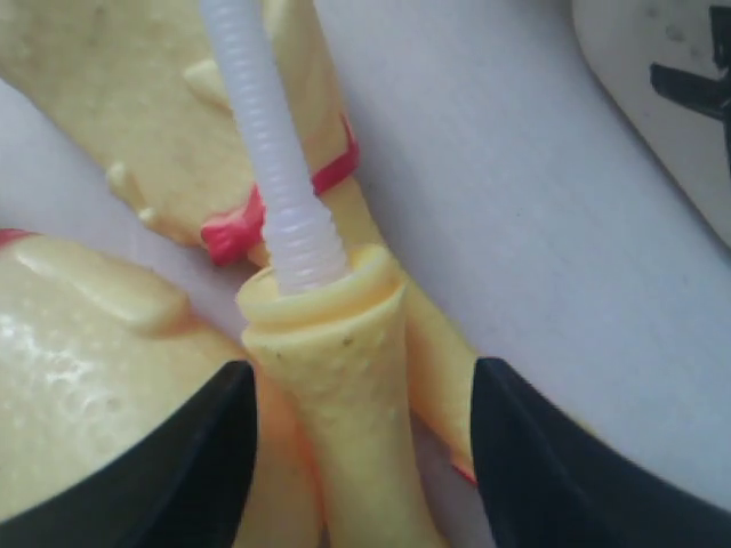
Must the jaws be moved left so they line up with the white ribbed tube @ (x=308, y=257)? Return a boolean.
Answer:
True
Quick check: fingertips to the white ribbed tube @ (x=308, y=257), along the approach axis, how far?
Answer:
Roughly 1.5cm
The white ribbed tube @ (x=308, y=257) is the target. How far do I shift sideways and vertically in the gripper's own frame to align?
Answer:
1.2cm to the left and 2.7cm up
